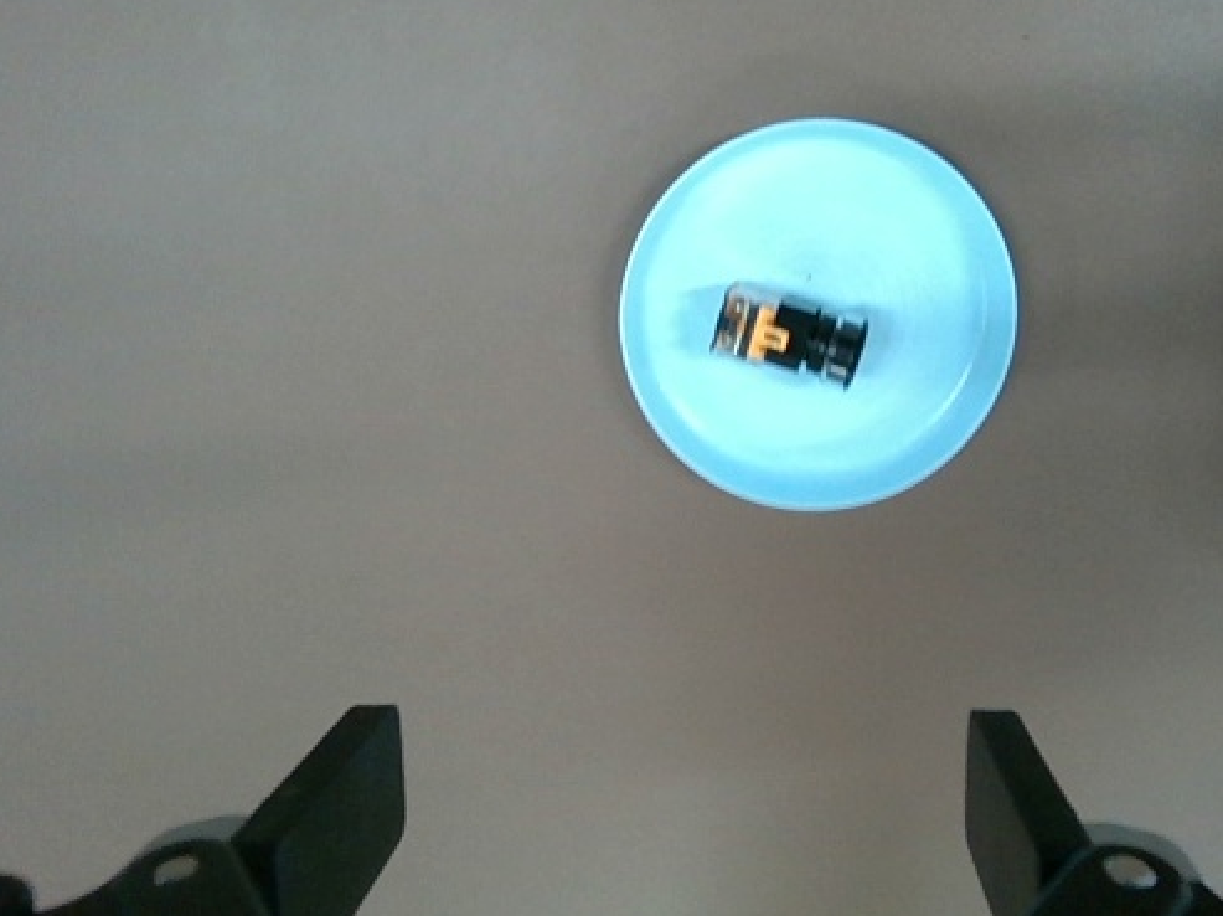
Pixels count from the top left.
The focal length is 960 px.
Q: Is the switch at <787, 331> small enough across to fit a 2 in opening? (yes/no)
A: yes
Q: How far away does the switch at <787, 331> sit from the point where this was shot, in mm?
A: It's roughly 428 mm from the lens.
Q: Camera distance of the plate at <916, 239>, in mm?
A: Looks like 450 mm.
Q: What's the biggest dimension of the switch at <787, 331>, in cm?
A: 6.5 cm, roughly.
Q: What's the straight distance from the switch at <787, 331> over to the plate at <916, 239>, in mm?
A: Looks like 79 mm.
